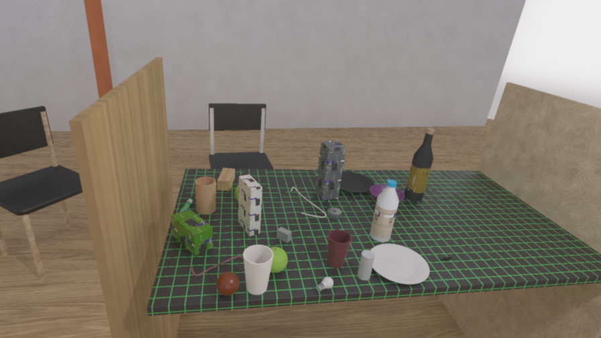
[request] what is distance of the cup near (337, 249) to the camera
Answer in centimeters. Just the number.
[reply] 96.4
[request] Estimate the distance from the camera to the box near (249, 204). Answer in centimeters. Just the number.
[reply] 105.6
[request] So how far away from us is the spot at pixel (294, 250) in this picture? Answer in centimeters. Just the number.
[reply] 105.8
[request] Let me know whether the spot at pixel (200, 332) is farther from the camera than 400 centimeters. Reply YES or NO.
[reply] NO
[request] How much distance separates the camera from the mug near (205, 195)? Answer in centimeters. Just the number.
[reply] 116.0
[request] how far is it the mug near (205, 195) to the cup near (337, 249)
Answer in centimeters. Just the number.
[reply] 48.6
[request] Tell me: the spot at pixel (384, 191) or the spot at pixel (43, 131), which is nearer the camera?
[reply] spot at pixel (384, 191)
